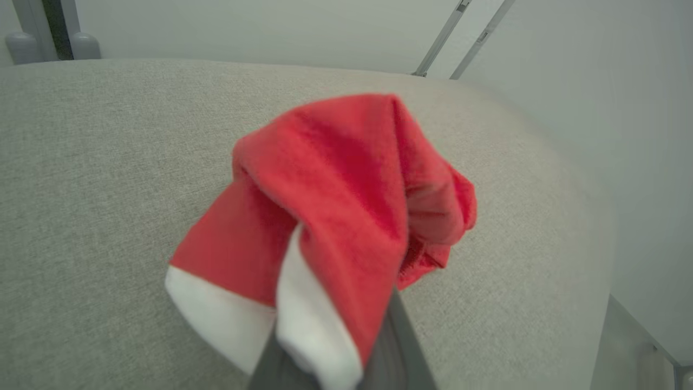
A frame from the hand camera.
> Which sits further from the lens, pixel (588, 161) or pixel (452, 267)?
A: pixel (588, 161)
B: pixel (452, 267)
A
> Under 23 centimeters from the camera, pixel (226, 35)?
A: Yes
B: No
B
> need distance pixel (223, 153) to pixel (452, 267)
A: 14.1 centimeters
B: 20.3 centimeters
B
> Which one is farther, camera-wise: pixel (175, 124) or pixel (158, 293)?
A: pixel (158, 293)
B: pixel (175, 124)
B
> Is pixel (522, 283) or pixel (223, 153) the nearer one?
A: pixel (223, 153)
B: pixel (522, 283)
A
